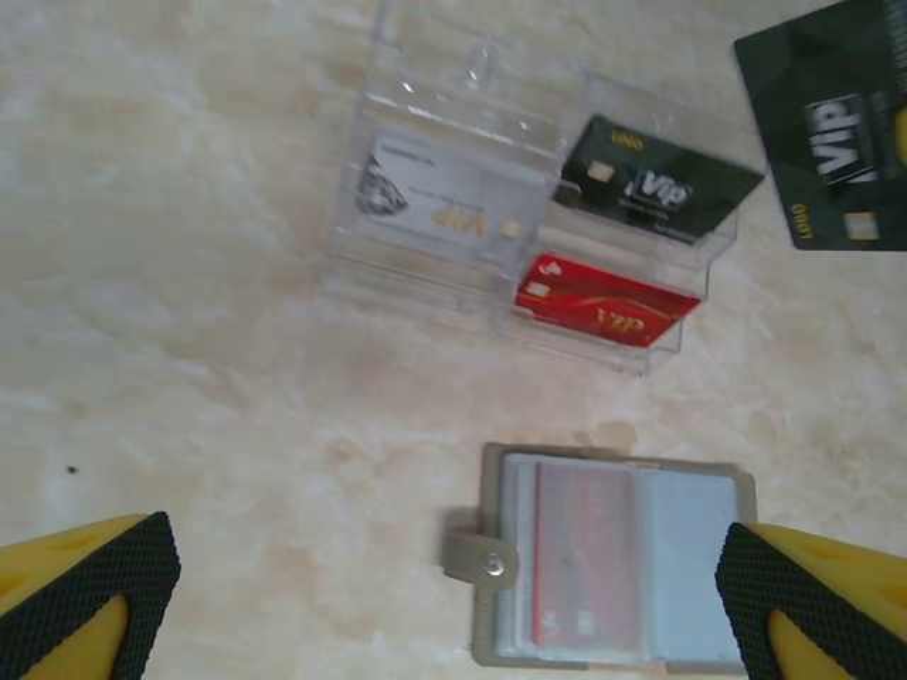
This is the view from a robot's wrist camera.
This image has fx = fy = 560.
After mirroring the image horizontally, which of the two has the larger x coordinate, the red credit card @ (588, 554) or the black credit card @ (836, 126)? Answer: the red credit card
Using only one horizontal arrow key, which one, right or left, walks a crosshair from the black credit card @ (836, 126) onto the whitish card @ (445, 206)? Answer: left
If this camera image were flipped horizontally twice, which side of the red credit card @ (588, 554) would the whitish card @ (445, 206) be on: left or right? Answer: left
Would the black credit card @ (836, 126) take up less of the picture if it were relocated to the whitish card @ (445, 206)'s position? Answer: yes
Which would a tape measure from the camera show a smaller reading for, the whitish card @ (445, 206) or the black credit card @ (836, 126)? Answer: the black credit card
